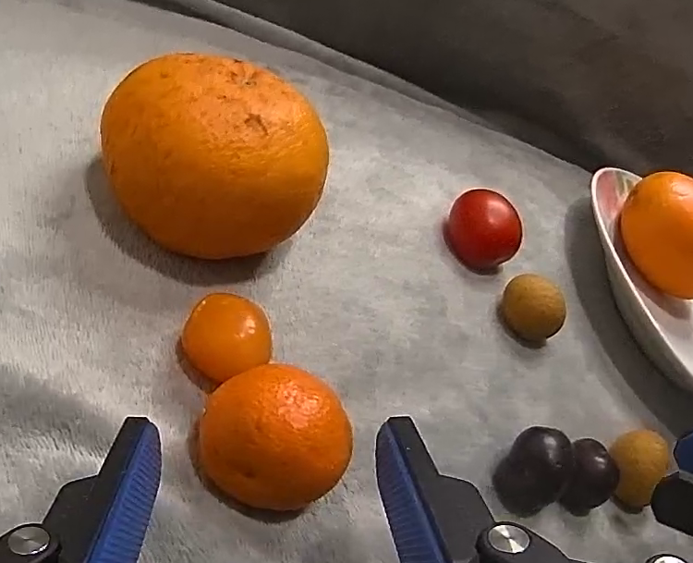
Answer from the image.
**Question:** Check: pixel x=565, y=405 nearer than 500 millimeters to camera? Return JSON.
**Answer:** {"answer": true}

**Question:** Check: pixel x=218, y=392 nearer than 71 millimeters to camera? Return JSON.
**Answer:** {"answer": false}

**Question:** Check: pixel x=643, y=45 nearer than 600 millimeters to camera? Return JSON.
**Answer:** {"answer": true}

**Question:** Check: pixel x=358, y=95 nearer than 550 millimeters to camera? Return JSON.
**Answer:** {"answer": true}

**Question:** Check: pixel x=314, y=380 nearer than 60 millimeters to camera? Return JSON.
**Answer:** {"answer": false}

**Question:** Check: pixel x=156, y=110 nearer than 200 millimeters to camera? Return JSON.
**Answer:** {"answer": true}

